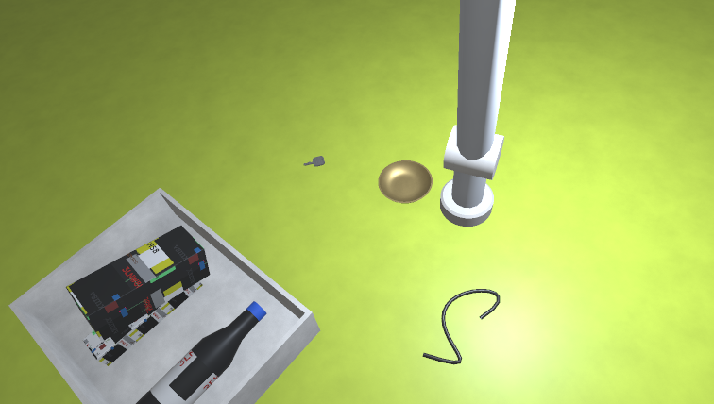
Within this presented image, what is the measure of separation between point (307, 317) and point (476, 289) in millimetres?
284

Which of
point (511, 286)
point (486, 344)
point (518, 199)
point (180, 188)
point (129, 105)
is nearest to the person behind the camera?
point (486, 344)

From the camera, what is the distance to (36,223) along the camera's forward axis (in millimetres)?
963

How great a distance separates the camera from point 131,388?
740mm

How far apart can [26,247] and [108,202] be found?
0.167 m

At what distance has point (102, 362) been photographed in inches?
29.55

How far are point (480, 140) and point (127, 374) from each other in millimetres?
660

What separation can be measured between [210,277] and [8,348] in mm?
351

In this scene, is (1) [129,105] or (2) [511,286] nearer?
(2) [511,286]

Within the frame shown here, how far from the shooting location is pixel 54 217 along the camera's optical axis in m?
0.967

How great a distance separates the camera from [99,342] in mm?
753

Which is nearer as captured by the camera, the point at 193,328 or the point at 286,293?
the point at 286,293

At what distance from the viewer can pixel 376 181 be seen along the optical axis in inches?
36.90

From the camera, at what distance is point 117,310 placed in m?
0.696

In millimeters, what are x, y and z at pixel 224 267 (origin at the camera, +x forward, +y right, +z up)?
(853, -239, -119)

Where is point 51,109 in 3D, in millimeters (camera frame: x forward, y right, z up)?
(1173, -749, 226)

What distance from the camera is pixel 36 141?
1.111m
